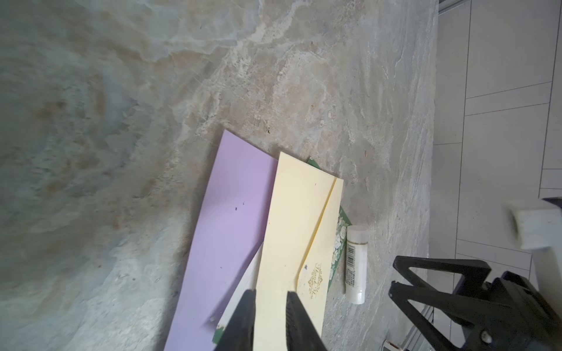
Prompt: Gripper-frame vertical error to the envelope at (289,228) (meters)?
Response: 0.023 metres down

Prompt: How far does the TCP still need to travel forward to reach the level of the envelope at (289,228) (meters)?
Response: 0.081 metres

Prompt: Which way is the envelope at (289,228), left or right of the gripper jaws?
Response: right

